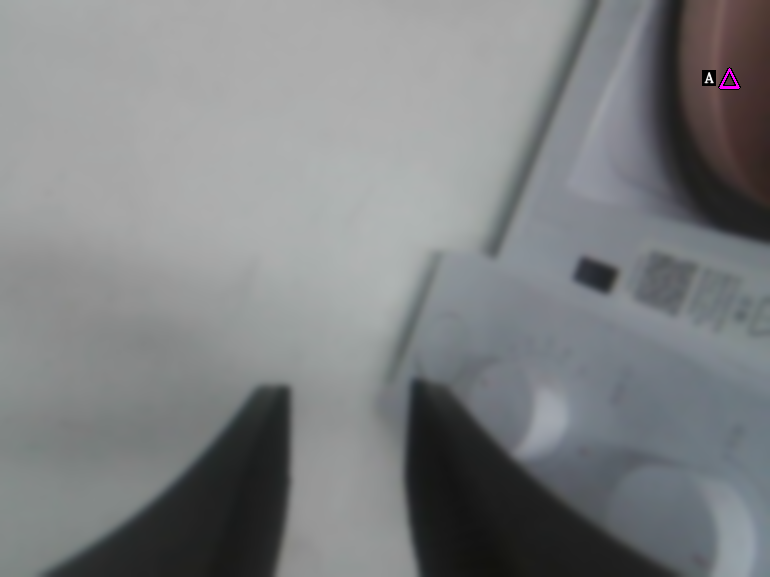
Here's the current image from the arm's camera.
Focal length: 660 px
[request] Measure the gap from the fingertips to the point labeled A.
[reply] ~30 centimetres
